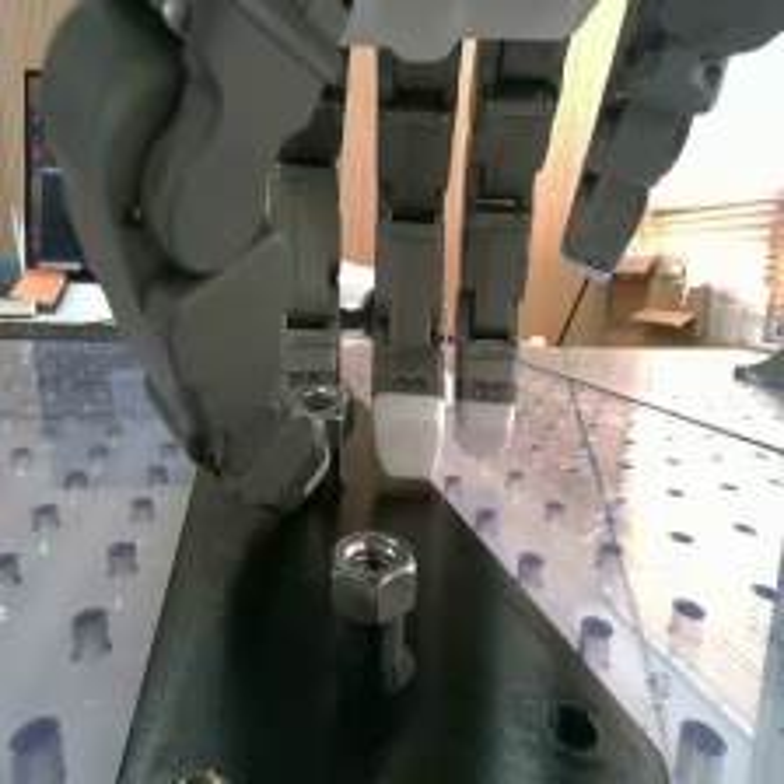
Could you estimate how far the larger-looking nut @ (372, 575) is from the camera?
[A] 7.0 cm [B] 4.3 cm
[A] 7.0 cm
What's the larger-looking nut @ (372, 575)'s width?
1.2 cm
